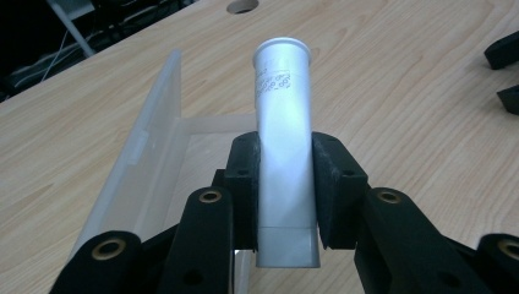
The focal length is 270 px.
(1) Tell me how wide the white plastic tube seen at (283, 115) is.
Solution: 1.8 cm.
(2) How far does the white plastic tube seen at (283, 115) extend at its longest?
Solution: 8.4 cm.
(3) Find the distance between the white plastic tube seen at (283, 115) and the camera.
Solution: 9.6 cm.
